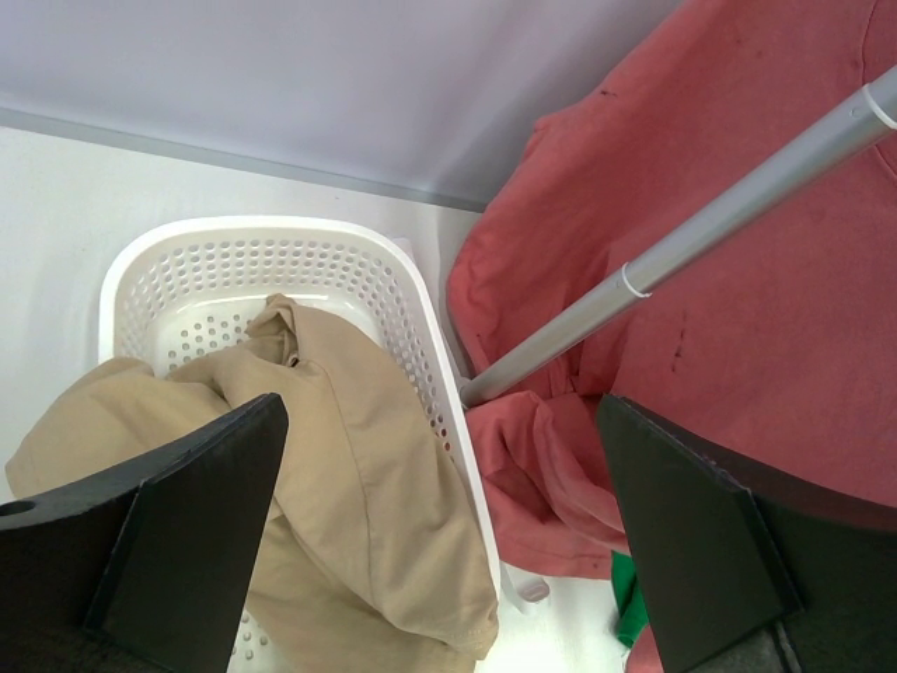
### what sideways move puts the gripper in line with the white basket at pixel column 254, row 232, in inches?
left 6.1

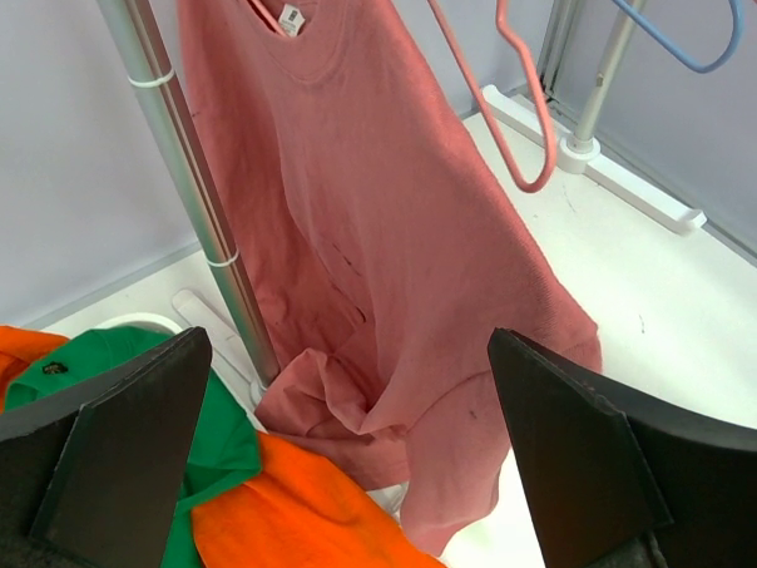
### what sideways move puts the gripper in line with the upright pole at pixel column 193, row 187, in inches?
left 3.6

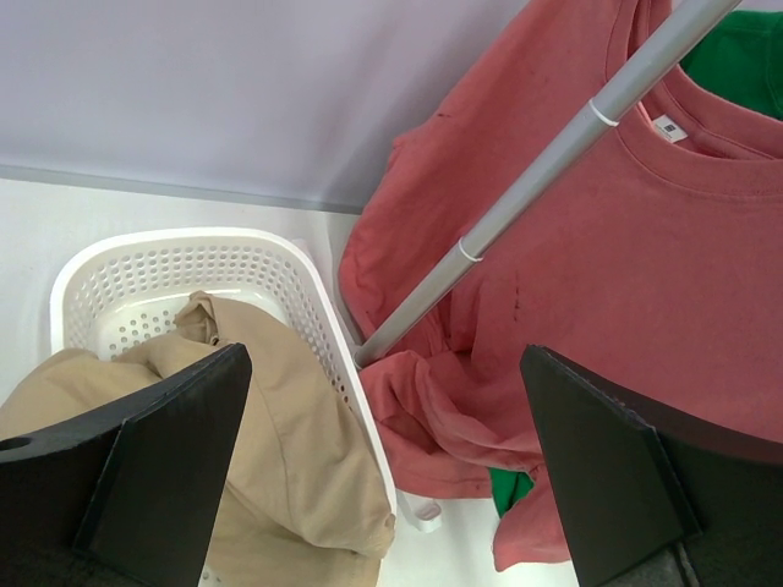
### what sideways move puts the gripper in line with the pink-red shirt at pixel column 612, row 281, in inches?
right 6.3

